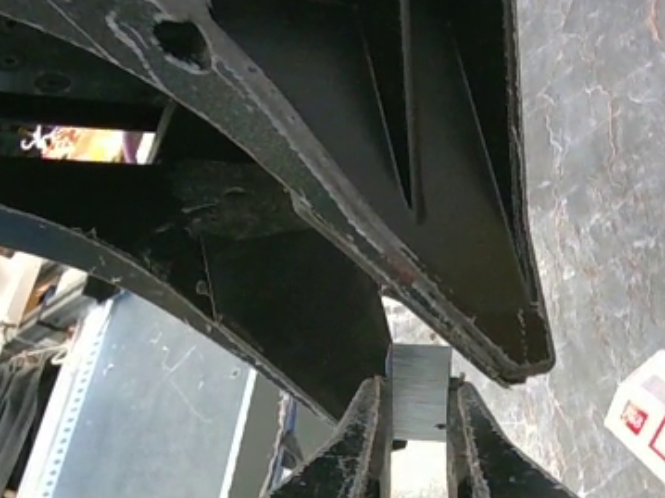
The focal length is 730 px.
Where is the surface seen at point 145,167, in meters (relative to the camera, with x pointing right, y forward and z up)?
(-0.044, 0.181, 0.019)

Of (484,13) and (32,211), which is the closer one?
(484,13)

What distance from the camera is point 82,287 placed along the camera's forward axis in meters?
0.875

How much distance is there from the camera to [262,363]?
0.169m

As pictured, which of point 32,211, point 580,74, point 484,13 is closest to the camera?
point 484,13

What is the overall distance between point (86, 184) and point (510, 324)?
0.335 ft

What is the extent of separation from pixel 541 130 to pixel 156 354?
0.429 metres

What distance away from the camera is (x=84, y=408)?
30.29 inches

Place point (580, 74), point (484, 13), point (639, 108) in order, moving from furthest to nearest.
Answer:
point (580, 74) → point (639, 108) → point (484, 13)

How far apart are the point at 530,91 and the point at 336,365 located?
0.927 feet

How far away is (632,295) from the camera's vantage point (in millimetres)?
290

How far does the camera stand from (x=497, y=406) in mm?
325

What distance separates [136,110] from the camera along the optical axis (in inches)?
6.85

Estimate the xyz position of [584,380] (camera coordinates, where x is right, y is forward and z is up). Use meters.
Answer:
(0.106, 0.292, -0.055)

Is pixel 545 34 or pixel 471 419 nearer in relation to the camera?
pixel 471 419

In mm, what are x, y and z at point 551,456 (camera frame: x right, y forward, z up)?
(91, 288, -87)

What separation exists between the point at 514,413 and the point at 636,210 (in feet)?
0.352

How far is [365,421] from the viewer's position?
120 millimetres

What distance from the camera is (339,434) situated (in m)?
0.115

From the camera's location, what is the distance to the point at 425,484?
0.340 metres

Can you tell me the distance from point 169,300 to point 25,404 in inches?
42.21

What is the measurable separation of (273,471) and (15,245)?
0.995 feet

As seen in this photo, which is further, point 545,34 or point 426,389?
point 545,34
